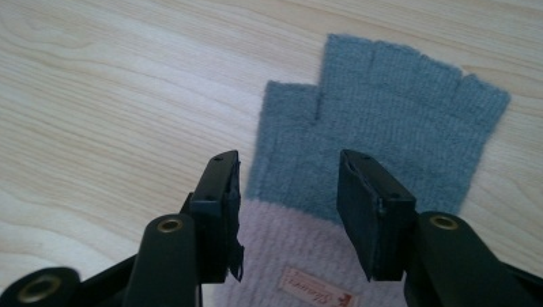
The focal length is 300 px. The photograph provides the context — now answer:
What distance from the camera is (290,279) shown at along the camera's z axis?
123 mm

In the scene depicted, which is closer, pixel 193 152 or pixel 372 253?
pixel 372 253

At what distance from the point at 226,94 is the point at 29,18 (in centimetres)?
14.9

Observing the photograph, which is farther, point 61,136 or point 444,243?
point 61,136

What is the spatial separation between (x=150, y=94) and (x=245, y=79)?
56mm

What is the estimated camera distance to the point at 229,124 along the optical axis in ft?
0.53

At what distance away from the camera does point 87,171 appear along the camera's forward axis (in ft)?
0.52

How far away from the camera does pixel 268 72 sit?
6.62 inches

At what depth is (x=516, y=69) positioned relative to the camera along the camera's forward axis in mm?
157

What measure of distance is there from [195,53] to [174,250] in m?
0.14

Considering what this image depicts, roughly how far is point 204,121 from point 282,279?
3.56 inches

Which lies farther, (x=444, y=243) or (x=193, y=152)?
(x=193, y=152)

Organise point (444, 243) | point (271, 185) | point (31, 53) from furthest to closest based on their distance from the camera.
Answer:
point (31, 53), point (271, 185), point (444, 243)

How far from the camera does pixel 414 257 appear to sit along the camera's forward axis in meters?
0.07

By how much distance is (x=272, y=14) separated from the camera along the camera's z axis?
0.18 metres

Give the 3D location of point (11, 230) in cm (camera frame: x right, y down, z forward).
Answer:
(-13.9, 4.1, 15.4)

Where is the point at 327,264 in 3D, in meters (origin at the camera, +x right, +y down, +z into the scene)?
(0.023, 0.046, 0.123)

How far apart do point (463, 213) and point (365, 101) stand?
0.07 metres

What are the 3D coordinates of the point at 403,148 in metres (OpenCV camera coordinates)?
(0.062, -0.002, 0.141)

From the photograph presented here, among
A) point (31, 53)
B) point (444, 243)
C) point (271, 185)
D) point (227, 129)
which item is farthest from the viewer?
point (31, 53)

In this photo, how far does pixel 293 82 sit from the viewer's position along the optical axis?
6.50 inches

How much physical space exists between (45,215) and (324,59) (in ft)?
0.57

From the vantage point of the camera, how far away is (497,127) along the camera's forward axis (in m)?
0.15
